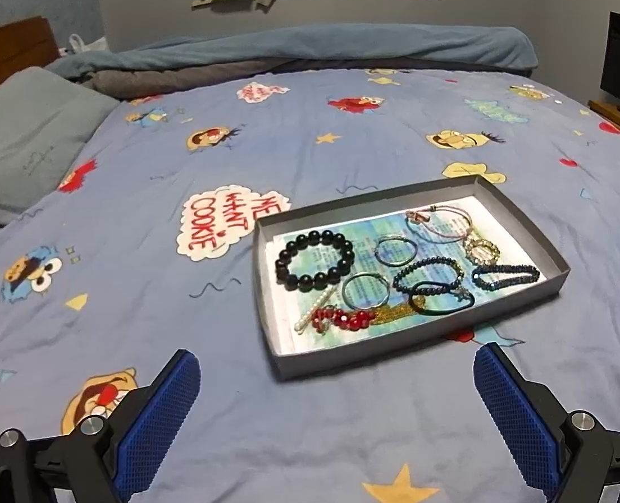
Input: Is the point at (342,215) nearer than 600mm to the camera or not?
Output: Yes.
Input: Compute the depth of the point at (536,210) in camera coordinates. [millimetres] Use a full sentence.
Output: Relative to the camera, the point at (536,210) sits at a depth of 392mm.
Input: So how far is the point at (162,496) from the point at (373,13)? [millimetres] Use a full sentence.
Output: The distance separating the point at (162,496) and the point at (373,13) is roughly 2444mm.
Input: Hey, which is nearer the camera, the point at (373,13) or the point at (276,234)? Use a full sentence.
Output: Of the point at (373,13) and the point at (276,234), the camera is closer to the point at (276,234).
